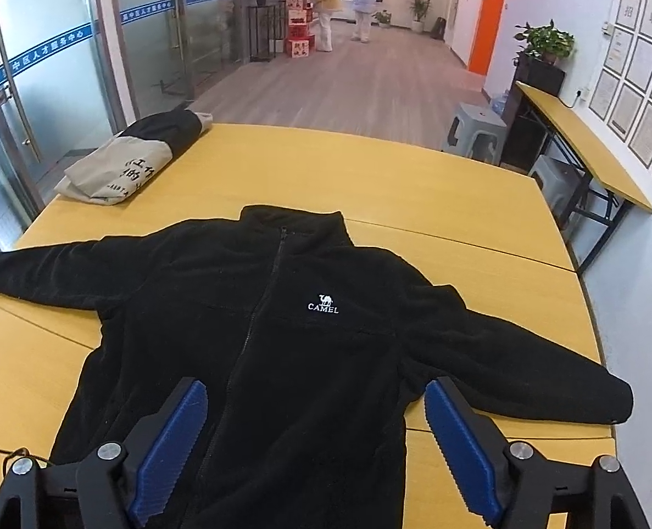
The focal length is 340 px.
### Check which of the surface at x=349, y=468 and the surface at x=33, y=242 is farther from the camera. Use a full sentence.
Looking at the surface at x=349, y=468 and the surface at x=33, y=242, the one further back is the surface at x=33, y=242.

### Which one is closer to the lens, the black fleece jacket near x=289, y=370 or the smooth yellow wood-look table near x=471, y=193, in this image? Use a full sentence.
Depth-wise, of the black fleece jacket near x=289, y=370 and the smooth yellow wood-look table near x=471, y=193, the nearer is the black fleece jacket.

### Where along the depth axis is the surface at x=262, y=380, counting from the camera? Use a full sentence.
In camera coordinates, the surface at x=262, y=380 has a depth of 17.5 in.

